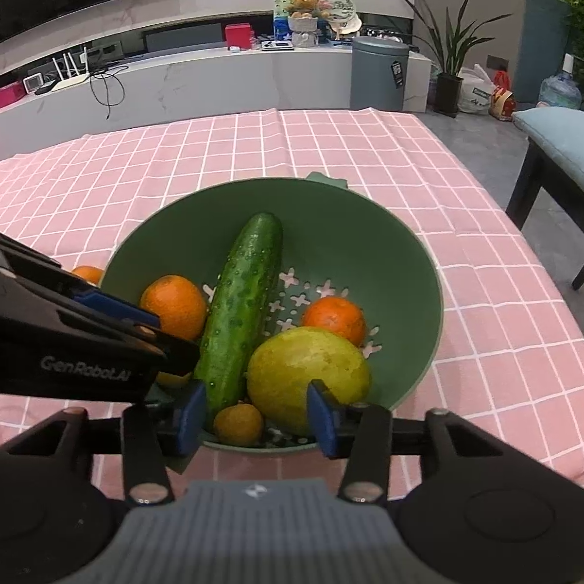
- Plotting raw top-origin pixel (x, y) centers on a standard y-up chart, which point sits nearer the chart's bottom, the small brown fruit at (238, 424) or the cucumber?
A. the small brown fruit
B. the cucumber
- B.
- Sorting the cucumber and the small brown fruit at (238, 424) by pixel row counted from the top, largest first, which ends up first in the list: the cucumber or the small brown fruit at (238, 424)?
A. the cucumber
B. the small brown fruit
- B.
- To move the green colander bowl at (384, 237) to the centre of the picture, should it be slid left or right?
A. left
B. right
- A.
